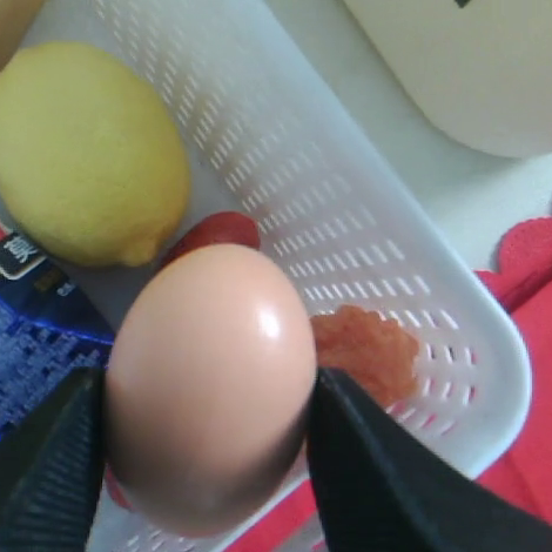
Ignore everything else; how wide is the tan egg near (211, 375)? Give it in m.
0.037 meters, roughly.
